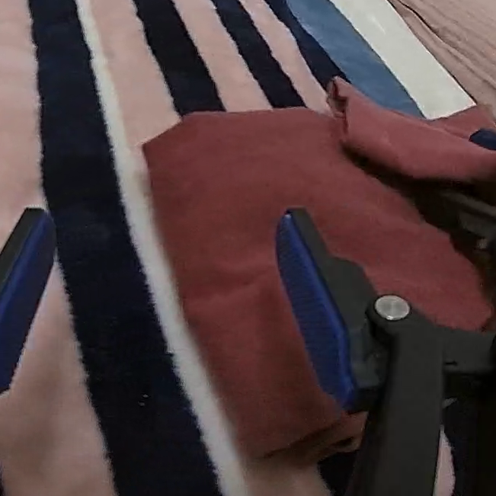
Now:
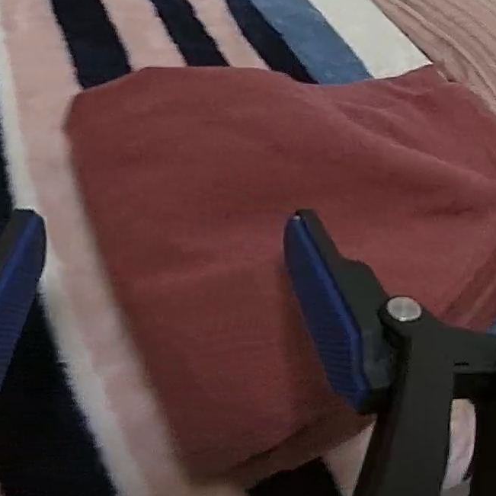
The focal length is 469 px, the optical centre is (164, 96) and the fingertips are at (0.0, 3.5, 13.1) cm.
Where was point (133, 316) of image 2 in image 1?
[198, 320]
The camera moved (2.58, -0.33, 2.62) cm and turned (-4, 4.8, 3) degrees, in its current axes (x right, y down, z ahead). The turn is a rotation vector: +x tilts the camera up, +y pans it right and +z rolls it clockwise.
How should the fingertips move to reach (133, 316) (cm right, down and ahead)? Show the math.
In image 1: (198, 320)
Lens distortion: too large to triangulate
Depth by eye: about 14.3 cm
Right of the camera: about -1.0 cm
Down from the camera: about 7.3 cm
From the fingertips = (right, down, depth) - fingertips = (-1.0, 7.3, 14.3) - (0.0, 3.5, 13.1) = (-1.0, 3.8, 1.2) cm
Would the fingertips close on that exact spot? no
